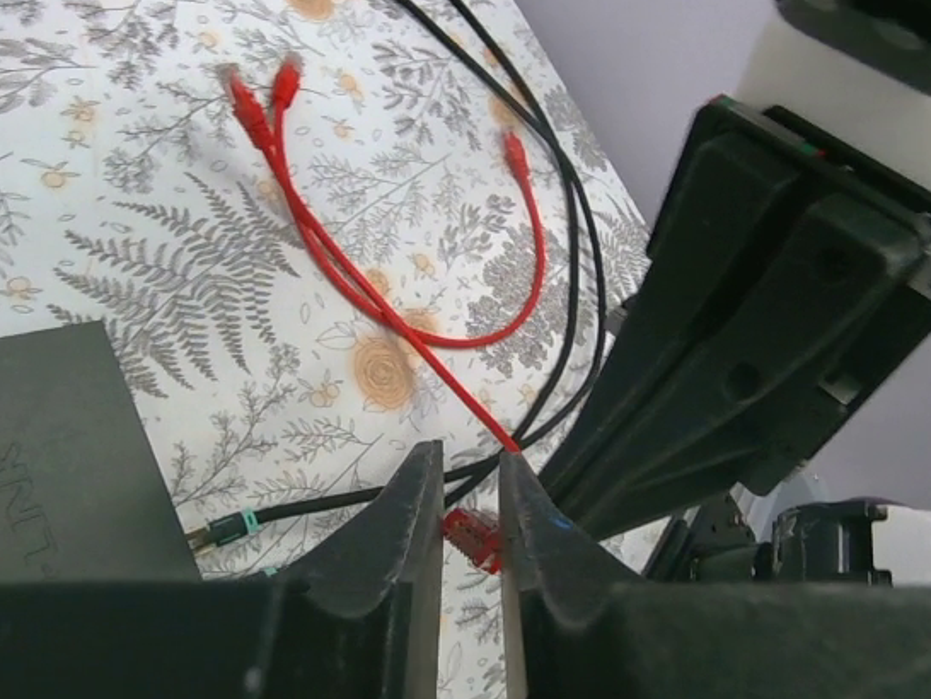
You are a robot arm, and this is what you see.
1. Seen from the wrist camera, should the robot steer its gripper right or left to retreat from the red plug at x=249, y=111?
right
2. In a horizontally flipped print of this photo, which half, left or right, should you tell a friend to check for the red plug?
right
